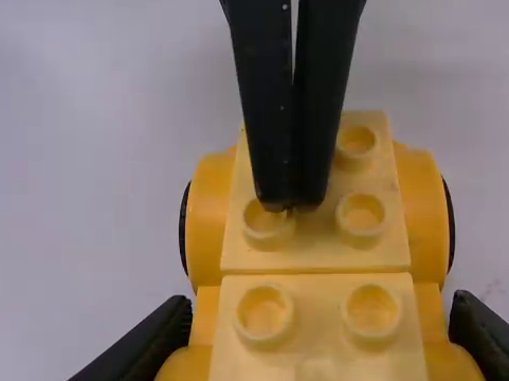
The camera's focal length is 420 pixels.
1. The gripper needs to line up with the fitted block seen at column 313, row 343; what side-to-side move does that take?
left 0.1 cm
